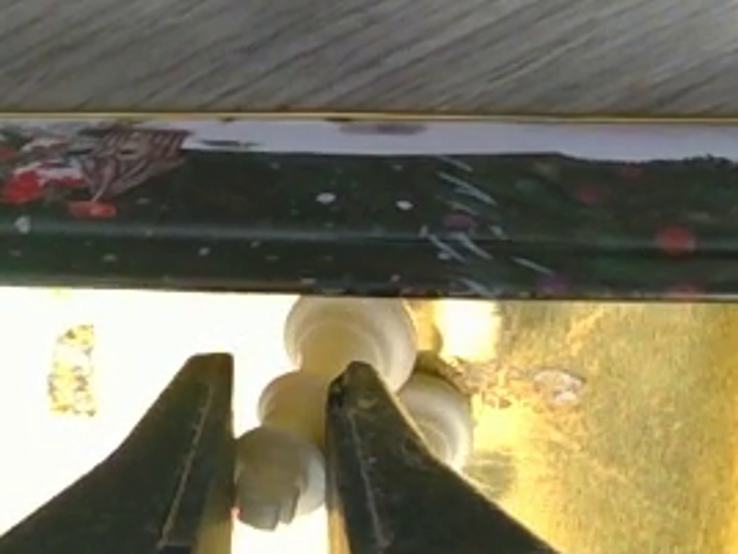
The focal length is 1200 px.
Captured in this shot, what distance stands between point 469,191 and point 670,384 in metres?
0.061

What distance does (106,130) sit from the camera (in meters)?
0.173

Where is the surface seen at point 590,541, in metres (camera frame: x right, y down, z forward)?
(0.037, 0.045, 0.205)

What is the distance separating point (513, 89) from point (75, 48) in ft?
0.217

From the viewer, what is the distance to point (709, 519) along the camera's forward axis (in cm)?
20.2

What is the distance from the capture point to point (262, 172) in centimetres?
15.6

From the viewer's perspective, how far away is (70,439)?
20.4 centimetres

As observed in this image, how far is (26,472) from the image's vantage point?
0.682 feet

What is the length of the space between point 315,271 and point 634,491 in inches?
3.63

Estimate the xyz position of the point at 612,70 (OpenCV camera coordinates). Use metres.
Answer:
(0.035, -0.030, 0.174)

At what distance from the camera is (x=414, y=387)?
0.187 m

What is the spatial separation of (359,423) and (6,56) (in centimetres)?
9.7

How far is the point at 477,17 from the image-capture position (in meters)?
0.172

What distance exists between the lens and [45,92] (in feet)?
0.593

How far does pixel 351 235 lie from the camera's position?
0.138 meters

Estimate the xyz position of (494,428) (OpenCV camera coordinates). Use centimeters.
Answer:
(2.0, 2.5, 19.7)

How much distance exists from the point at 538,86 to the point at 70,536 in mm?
111
